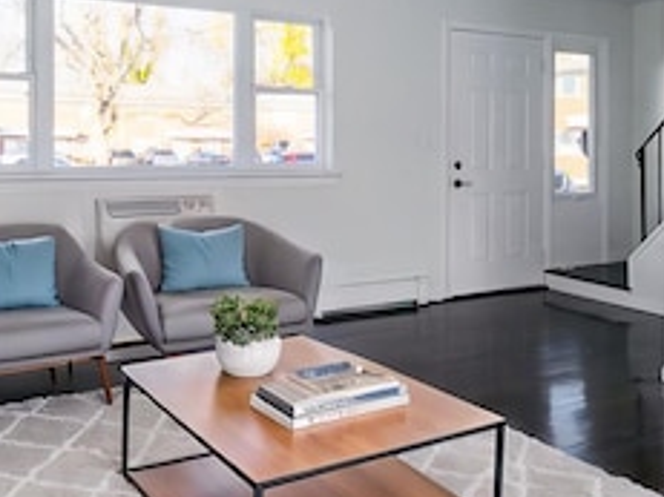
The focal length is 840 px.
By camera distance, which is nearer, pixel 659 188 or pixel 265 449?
pixel 265 449

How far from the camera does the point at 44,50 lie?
5298 millimetres

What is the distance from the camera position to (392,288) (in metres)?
6.40

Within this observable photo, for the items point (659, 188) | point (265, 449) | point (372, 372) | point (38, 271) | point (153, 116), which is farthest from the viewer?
point (659, 188)

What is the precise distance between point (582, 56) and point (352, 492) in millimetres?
5139

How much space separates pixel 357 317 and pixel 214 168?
1.42 metres

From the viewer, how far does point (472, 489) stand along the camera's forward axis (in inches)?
119

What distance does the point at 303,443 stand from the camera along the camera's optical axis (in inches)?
102

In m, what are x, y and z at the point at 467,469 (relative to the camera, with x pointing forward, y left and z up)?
(3.22, -0.52, -0.81)

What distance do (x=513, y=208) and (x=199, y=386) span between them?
166 inches

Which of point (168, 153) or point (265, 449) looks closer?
point (265, 449)

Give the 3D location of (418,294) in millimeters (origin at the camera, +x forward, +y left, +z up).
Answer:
(6481, -682, -331)

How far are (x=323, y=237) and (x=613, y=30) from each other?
329 cm

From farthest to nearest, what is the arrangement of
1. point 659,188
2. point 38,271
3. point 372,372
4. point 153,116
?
1. point 659,188
2. point 153,116
3. point 38,271
4. point 372,372

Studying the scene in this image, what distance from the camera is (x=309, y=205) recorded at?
19.9 ft

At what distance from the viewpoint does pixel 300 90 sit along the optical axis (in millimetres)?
6067

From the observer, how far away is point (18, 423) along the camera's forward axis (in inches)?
157

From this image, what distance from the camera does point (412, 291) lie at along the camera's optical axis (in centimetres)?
647

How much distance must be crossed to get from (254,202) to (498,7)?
2.52 meters

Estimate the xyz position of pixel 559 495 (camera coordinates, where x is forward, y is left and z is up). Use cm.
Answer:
(295, -80, -85)

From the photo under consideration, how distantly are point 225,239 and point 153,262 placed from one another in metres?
0.41

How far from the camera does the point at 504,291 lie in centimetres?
684

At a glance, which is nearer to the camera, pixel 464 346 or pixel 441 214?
pixel 464 346
